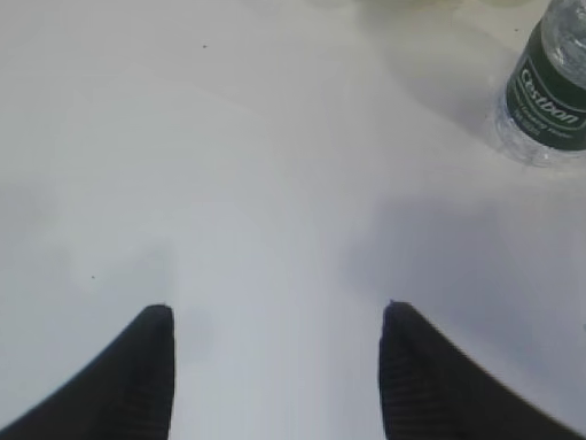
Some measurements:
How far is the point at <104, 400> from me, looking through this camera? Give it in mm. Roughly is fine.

81

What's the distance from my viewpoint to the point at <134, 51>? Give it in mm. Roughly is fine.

361

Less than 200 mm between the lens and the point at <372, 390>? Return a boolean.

False

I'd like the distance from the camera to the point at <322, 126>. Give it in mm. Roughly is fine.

335

